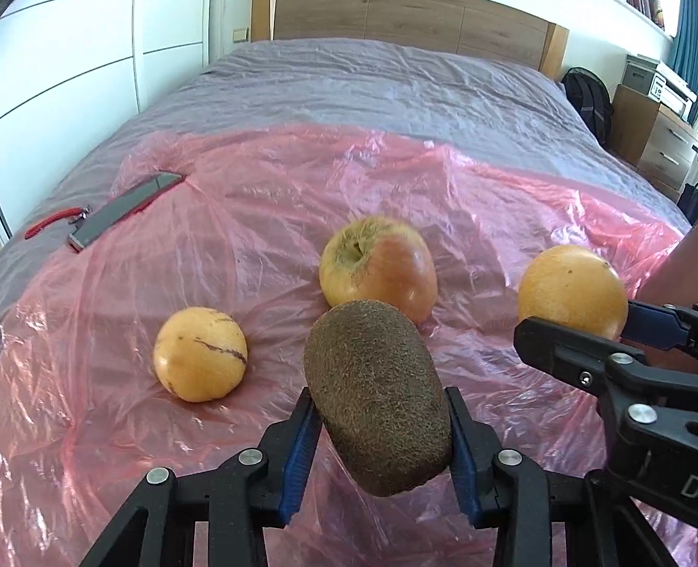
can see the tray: 0.
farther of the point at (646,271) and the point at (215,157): The point at (215,157).
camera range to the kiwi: 87 mm.
